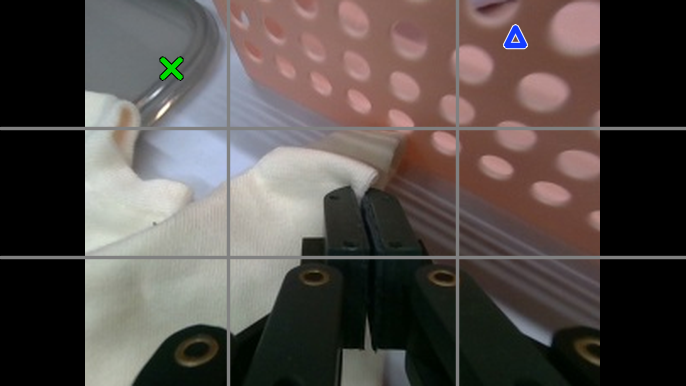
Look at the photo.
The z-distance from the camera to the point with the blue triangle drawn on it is 7cm.
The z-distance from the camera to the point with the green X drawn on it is 16cm.
